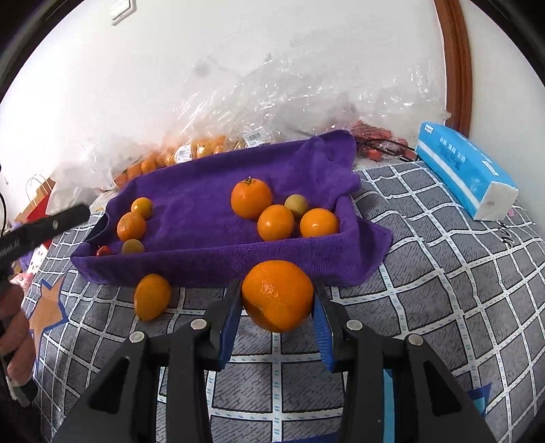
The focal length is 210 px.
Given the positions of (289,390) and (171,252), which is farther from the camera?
(171,252)

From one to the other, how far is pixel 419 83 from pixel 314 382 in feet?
1.542

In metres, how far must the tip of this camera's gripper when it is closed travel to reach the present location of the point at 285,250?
0.028

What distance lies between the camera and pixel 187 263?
0.495ft

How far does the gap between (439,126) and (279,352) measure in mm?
333

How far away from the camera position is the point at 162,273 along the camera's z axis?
158 mm

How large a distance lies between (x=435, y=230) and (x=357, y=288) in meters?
0.105

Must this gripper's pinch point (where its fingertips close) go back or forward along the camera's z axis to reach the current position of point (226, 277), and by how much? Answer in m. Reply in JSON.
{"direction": "forward", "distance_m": 0.029}

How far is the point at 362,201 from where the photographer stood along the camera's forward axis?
21.0cm

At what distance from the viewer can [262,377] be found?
0.348 ft

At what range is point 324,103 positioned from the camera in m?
0.270

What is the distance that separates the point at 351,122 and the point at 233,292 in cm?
33.0

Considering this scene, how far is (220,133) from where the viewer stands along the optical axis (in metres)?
0.378

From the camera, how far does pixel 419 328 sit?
0.105 meters

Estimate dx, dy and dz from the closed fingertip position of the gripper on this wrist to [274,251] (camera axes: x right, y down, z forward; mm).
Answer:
(-3, -24, 14)

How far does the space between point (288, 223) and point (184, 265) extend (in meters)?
0.091

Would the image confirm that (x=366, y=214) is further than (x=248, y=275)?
Yes

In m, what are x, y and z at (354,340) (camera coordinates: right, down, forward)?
(0.030, 0.041, 0.068)

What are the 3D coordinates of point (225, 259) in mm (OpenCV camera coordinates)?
(-37, 20, 148)

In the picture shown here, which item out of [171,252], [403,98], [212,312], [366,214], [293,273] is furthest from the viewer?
[403,98]

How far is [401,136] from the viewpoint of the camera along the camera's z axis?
30.4cm

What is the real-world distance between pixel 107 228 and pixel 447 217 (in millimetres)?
421

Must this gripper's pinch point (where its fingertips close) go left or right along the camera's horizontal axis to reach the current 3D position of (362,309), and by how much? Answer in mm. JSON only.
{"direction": "right", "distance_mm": 59}

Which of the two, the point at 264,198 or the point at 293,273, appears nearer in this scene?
the point at 293,273

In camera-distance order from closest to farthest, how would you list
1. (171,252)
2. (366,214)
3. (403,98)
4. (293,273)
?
(293,273) < (171,252) < (366,214) < (403,98)

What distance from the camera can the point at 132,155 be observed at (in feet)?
1.201

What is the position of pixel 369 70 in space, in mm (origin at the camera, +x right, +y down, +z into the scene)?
(202, -352, 321)
